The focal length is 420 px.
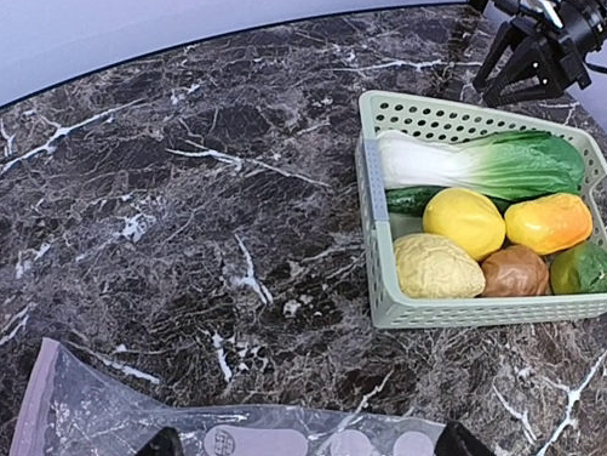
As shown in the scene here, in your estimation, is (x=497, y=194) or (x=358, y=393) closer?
(x=358, y=393)

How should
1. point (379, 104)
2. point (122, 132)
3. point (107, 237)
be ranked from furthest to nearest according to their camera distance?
point (122, 132), point (379, 104), point (107, 237)

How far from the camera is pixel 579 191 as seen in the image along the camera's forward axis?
1.396 ft

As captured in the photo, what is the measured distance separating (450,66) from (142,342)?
0.543 meters

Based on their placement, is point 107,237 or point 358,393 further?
point 107,237

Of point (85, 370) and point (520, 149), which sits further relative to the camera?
point (520, 149)

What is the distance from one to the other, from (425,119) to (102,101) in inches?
14.17

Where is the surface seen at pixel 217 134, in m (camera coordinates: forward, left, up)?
(0.426, 0.091, 0.099)

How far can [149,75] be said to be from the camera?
462 millimetres

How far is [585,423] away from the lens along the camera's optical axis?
31.0 centimetres

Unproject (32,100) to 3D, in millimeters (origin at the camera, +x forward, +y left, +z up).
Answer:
(422, 335, 158)

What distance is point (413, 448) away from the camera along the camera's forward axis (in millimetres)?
236

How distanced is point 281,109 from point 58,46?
0.977 feet

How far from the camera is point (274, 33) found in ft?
1.765

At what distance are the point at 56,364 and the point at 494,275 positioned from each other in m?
0.360

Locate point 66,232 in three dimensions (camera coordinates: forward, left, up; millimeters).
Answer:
(343, 220, -4)

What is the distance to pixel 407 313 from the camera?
0.290 metres

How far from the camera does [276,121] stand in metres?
0.446

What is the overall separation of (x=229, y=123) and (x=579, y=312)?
1.346ft

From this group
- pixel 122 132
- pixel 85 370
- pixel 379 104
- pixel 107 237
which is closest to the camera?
pixel 85 370

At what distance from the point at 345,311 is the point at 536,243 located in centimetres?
18.7

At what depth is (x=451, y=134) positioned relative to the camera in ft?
1.331

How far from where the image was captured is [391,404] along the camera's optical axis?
308 mm
